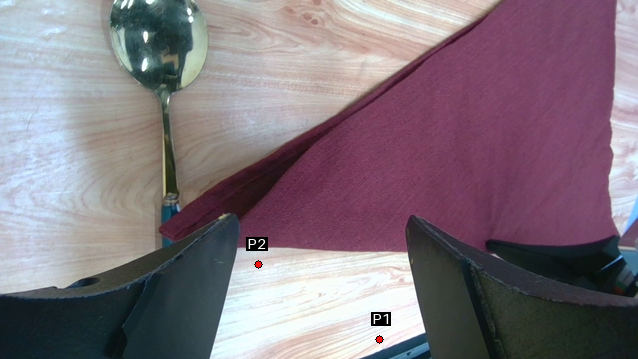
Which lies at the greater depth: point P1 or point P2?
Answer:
point P1
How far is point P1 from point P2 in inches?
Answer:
6.4 inches
